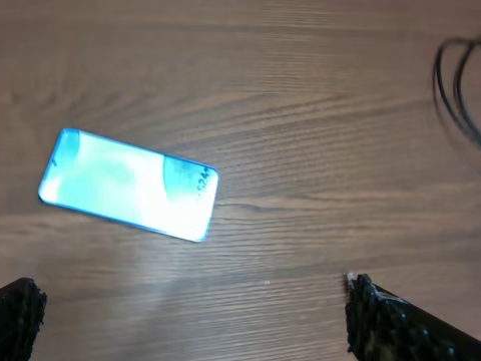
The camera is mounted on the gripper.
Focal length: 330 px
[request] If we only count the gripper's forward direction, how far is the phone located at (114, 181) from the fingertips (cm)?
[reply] ~20.2 cm.
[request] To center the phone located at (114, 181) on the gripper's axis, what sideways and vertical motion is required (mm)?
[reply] Left: 79 mm, then down: 62 mm.
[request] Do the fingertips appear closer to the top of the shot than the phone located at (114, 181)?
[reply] No.
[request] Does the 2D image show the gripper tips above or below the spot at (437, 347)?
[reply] Above.
